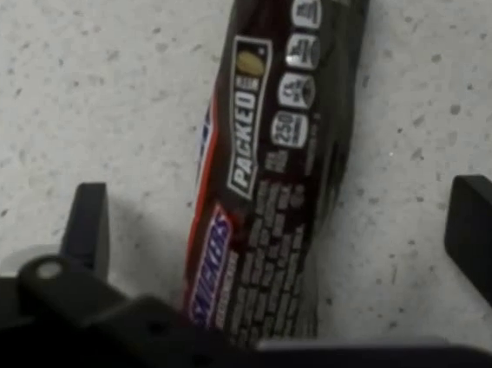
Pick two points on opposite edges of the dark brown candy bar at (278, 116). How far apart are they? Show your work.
Physical span: about 3.3 cm
Endpoints: (210, 104), (350, 130)
Apparent span = sqrt((350 - 210)^2 + (130 - 104)^2) = 142 px
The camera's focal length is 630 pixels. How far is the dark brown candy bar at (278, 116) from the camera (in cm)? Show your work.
Distance = focal length * physical span / apparent span = 630 * 3.3 / 142 = 14.6 cm
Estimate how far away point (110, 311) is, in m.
0.095
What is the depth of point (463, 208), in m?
0.152
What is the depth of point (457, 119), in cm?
16.5
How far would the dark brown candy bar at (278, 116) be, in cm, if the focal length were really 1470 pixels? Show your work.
Distance = focal length * physical span / apparent span = 1470 * 3.3 / 142 = 34.2 cm
